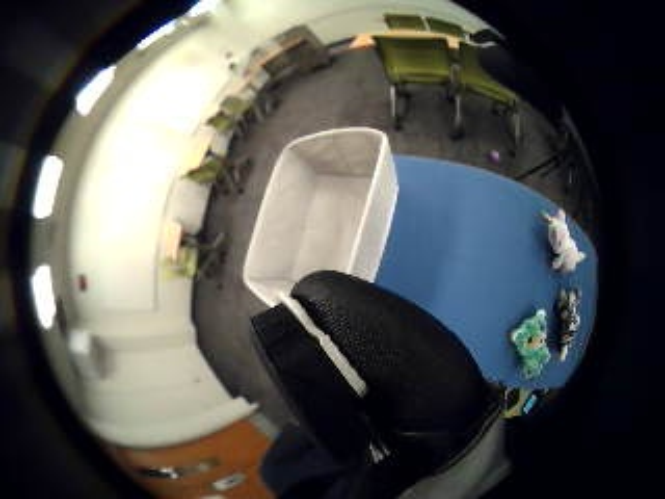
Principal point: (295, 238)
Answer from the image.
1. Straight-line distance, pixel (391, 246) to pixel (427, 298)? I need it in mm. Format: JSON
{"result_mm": 140}
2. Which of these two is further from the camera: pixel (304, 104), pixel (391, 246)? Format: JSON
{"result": "pixel (304, 104)"}
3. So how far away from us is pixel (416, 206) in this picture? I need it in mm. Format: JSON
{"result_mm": 308}
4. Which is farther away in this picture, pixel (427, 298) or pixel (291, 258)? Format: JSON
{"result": "pixel (291, 258)"}
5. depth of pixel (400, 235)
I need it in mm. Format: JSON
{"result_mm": 324}
